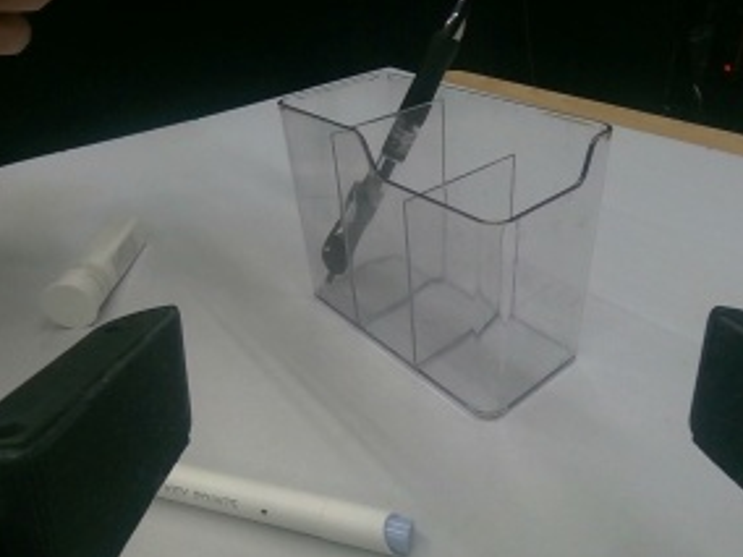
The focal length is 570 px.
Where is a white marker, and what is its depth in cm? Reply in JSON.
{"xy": [71, 299], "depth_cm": 28.5}
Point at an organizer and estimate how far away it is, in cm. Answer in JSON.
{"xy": [461, 283], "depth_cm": 19.4}
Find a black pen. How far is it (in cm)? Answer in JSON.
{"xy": [362, 202], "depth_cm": 22.1}
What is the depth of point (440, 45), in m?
0.232
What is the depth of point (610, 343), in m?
0.254
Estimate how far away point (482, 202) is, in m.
0.230
